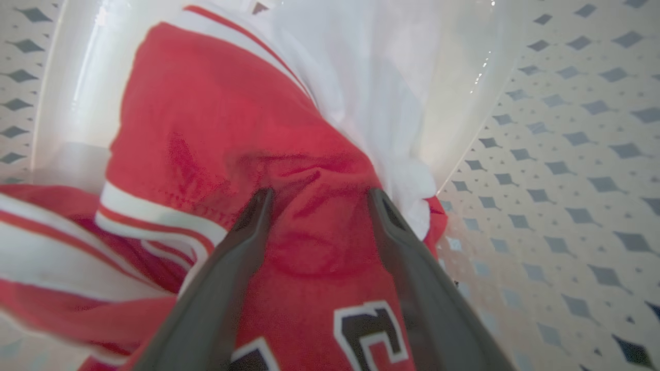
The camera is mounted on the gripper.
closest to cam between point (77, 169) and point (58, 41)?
point (58, 41)
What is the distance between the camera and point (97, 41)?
114 mm
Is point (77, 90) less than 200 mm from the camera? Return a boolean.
true
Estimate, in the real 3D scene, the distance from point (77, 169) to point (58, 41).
67 mm
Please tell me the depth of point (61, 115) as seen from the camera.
121 mm
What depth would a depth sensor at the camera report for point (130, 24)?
115 mm
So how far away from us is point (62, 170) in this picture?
131 mm
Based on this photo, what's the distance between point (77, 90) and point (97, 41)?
27 mm
